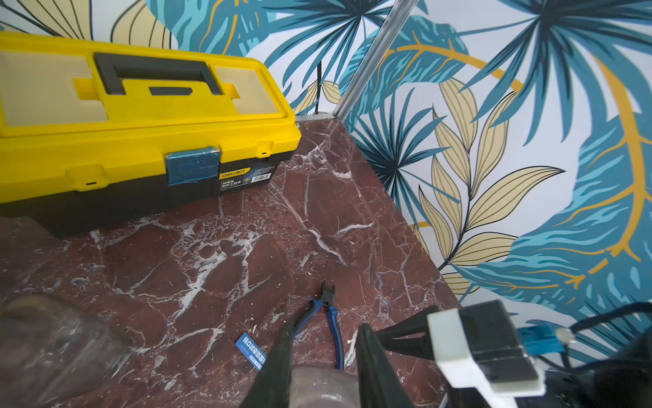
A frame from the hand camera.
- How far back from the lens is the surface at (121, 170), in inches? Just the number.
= 10.0
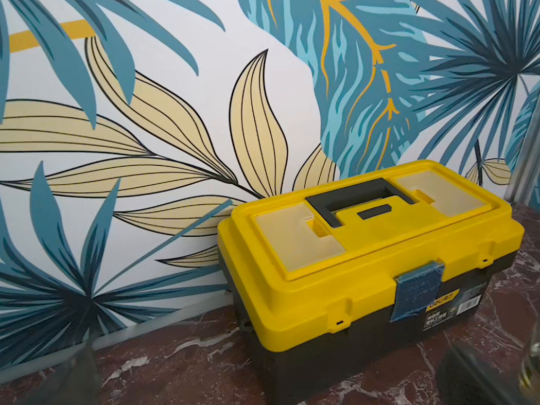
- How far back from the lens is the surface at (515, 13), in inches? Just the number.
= 22.5
